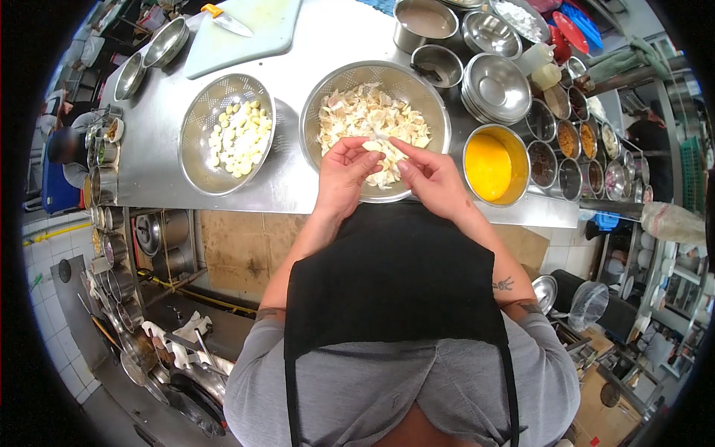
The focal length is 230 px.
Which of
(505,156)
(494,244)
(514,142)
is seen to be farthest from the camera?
(505,156)

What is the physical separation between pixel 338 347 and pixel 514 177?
1.655 feet

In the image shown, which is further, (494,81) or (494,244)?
(494,81)

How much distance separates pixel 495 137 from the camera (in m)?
0.459

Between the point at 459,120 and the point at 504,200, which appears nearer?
the point at 504,200

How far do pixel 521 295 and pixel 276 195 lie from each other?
559 millimetres

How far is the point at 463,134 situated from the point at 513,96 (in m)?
0.168

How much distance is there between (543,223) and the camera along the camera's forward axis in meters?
0.564

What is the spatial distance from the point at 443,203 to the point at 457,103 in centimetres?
34.9

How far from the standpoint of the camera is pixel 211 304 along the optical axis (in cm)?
115.2

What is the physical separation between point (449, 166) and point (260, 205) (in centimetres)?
44.5

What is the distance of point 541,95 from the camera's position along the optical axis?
40.8 cm

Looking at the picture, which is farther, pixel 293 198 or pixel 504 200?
pixel 293 198

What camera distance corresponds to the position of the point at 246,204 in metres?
0.517

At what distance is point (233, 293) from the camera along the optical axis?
1326 millimetres

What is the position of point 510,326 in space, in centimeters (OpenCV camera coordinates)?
(15.7, 12.1, 20.9)

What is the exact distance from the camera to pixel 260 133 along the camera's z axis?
1.530 feet

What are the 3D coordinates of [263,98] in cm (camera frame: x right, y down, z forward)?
(-26.9, -29.9, 45.4)

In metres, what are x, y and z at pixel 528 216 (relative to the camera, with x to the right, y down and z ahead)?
(0.452, -0.012, 0.561)

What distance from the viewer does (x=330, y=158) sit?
1.133ft

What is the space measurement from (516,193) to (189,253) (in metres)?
1.703

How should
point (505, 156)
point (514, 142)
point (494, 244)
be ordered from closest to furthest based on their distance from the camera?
1. point (494, 244)
2. point (514, 142)
3. point (505, 156)

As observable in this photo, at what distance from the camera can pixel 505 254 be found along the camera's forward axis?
32.4 cm
